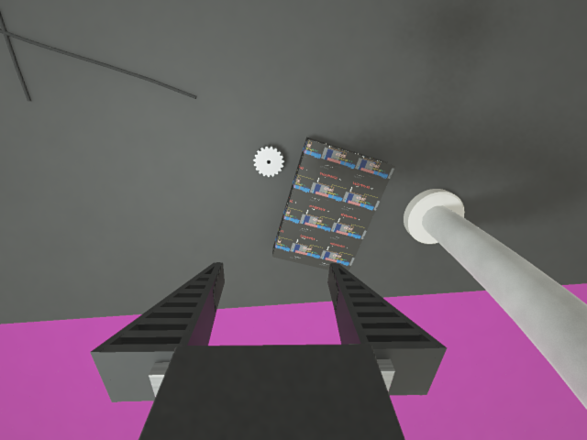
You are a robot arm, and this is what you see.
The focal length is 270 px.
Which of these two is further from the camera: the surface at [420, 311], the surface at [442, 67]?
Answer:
surface at [420, 311]
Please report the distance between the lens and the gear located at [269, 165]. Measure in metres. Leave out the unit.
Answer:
0.376
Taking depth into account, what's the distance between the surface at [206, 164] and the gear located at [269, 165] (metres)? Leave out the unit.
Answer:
0.095
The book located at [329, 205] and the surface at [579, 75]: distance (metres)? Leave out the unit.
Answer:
0.385
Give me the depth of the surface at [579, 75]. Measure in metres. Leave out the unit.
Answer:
0.366
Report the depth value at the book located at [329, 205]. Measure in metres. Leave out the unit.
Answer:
0.395
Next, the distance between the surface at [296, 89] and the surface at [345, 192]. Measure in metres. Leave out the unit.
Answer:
0.157
